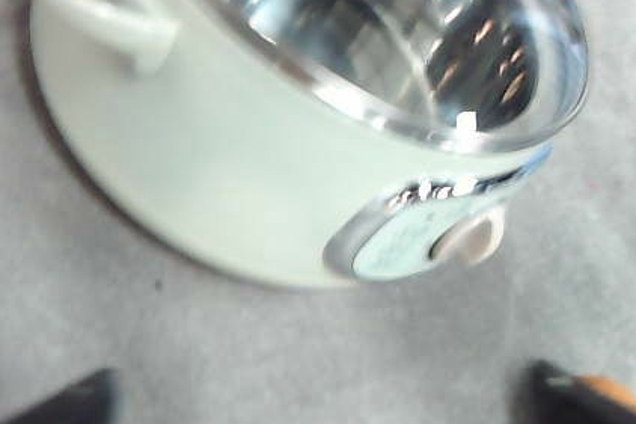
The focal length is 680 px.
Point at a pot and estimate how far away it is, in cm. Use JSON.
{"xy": [235, 157], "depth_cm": 25.4}
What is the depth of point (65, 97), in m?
0.286
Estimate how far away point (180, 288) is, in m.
0.324
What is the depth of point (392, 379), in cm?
35.7
